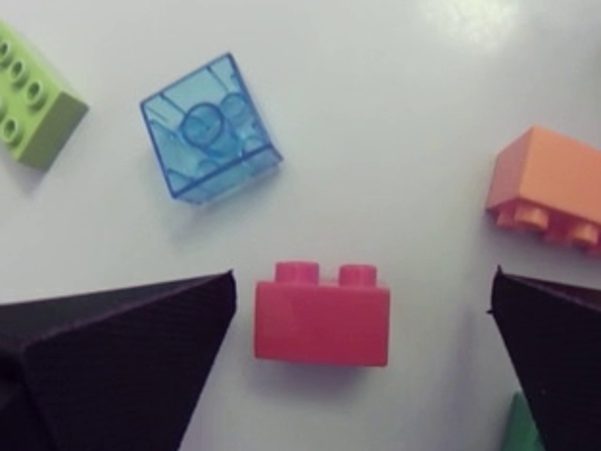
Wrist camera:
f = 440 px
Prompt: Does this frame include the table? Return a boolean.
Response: true

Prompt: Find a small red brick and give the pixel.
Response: column 323, row 315

